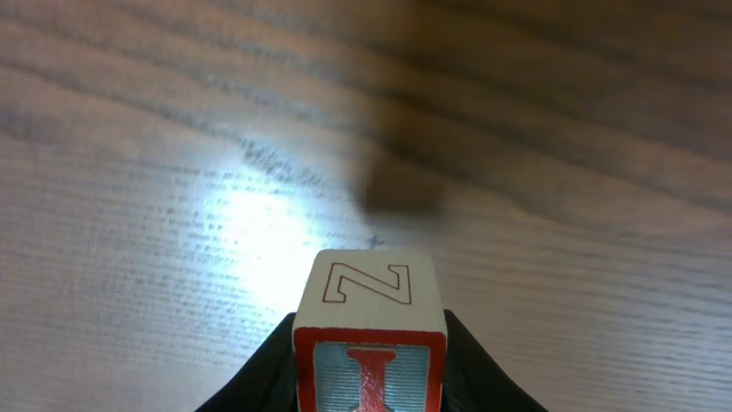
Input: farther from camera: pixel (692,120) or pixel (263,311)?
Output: Pixel (263,311).
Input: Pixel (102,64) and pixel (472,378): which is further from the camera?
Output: Pixel (102,64).
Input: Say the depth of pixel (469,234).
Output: About 13.0 cm.
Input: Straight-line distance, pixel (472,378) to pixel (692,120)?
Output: About 11.2 cm.
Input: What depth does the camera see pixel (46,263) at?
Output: About 14.0 cm.
